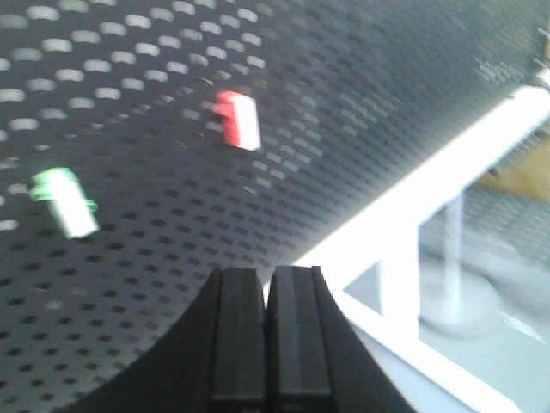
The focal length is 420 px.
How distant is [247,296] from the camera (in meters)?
0.095

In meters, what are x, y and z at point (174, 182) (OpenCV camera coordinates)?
(-0.065, -0.004, 0.299)

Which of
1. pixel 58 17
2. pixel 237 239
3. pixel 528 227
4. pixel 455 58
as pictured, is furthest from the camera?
pixel 528 227

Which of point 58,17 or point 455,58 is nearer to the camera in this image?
point 58,17

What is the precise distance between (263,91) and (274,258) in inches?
6.06

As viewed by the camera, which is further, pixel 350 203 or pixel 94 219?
pixel 350 203

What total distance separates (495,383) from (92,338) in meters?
1.202

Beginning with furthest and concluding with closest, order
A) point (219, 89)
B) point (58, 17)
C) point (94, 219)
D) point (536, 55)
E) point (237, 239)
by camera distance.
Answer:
point (536, 55), point (237, 239), point (219, 89), point (94, 219), point (58, 17)

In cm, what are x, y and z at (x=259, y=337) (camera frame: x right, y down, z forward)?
(-0.1, 2.9, 8.3)

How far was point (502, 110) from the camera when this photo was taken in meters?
0.591

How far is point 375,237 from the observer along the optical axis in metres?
0.453

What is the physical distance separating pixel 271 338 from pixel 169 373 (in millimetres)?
23

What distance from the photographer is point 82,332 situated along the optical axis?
11.27 inches

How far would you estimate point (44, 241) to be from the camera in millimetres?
255

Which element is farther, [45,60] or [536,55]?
[536,55]

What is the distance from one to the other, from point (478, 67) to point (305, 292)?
1.723 feet

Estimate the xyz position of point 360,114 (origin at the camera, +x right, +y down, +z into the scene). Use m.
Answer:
(0.091, -0.071, 0.410)

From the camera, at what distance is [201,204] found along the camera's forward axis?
1.051ft

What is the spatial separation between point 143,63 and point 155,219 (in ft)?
0.346

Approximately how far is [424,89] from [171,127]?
30.5cm

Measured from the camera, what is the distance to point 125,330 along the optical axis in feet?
1.006

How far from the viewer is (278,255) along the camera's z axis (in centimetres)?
39.4

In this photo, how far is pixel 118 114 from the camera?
261 mm
